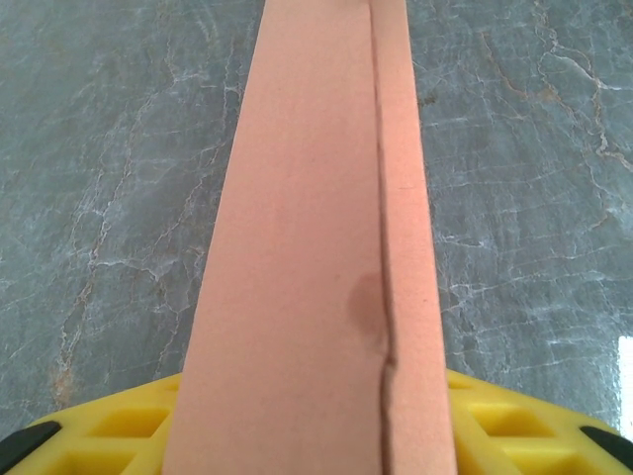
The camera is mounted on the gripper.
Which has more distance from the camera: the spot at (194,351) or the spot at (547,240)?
The spot at (547,240)
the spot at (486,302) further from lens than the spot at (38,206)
No
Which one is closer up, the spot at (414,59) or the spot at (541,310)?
The spot at (541,310)
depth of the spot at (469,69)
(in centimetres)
23.2 cm
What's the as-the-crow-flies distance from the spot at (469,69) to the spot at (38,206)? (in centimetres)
27.4 cm
